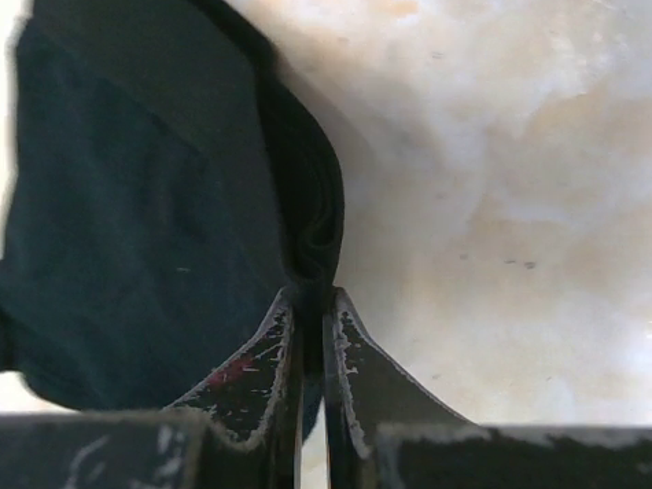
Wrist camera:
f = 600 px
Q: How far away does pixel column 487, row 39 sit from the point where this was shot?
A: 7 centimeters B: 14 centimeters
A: B
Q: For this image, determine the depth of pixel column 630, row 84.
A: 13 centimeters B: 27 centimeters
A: A
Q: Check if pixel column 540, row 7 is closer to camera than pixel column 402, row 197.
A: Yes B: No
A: A
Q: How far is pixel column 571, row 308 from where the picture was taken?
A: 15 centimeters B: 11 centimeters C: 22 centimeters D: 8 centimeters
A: A
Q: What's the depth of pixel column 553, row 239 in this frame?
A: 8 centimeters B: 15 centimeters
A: B
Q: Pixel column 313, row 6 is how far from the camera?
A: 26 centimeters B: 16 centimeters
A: B
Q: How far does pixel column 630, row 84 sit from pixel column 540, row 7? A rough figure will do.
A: 3 centimeters
